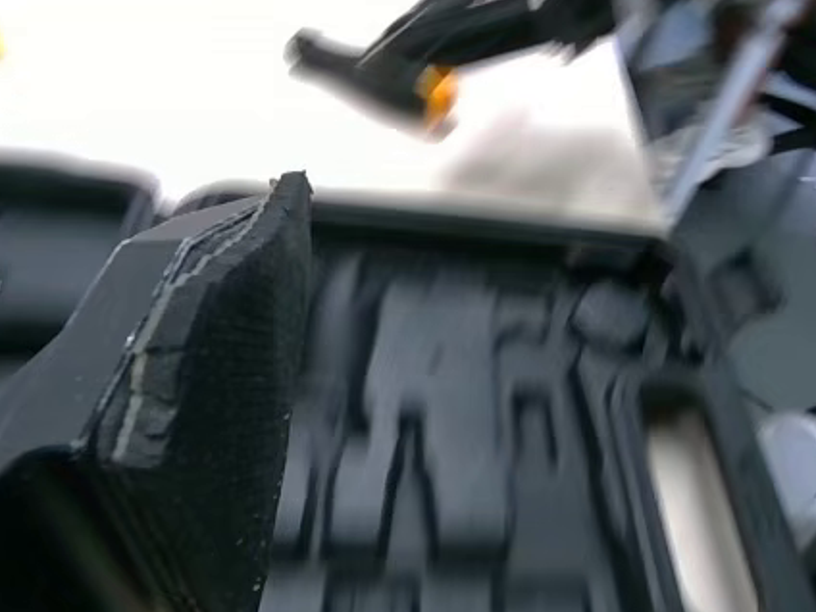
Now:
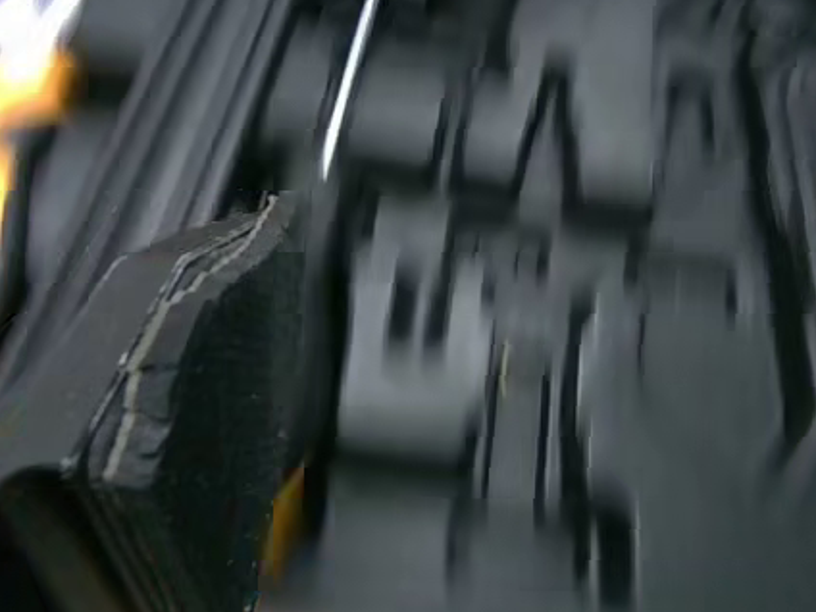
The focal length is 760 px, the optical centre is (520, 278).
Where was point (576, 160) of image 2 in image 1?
[434, 509]
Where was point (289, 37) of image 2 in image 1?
hidden
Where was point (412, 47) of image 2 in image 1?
hidden
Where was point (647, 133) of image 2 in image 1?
[495, 470]
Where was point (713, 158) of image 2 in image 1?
[555, 484]
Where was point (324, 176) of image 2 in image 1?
hidden
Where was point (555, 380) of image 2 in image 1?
out of view
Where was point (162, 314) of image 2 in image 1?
on the gripper
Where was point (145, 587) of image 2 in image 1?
on the gripper
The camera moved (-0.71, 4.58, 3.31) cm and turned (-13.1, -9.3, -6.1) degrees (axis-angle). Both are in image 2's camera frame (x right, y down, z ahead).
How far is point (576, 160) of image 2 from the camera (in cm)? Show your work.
Match in image 1: (434, 509)
Lens distortion: small
Corrected for the turn = (434, 509) rotated by (13.1, 9.3, 6.1) degrees = (545, 324)
Shift in y = 324 - 160 = 164 px
Pixels from centre = 324 - 278 = 46 px
Depth = (focal length * move down - pixels from centre * move ahead) / shift = (760 * 4.58 - 46 * 3.31) / 164 = (3480.8 - 152.26) / 164 = 3328.54 / 164 = 20.3 cm
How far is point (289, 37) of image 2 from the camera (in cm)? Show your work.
Match in image 1: hidden, so can't triangulate
Estimated depth ≈ 21.0 cm
